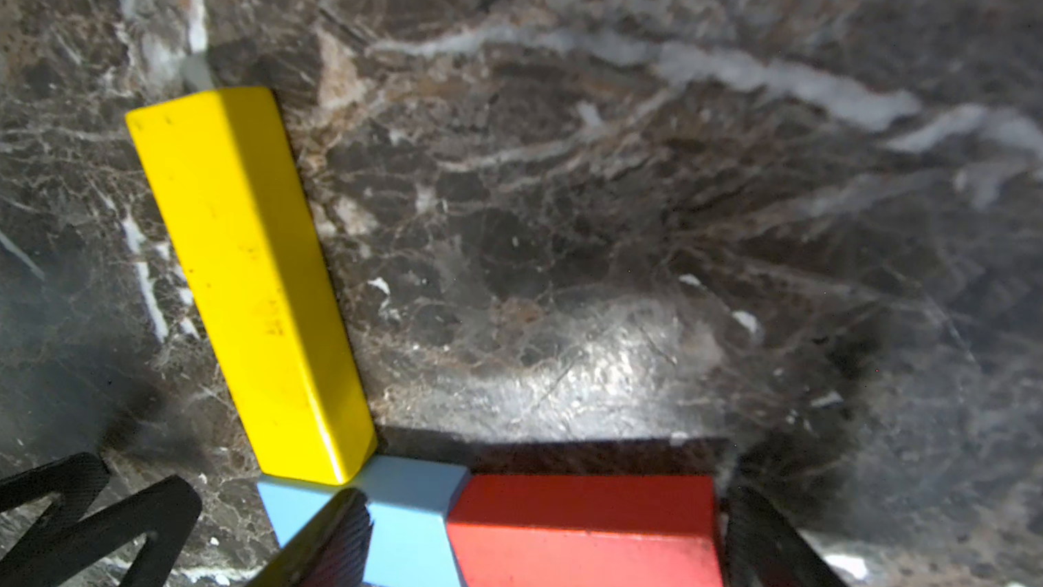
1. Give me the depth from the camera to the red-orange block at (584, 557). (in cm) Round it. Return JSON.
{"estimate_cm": 10}
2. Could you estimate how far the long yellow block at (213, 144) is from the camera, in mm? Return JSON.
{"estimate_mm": 94}
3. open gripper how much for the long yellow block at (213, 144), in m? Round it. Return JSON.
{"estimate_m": 0.03}
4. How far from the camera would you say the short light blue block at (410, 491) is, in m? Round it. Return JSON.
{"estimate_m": 0.11}
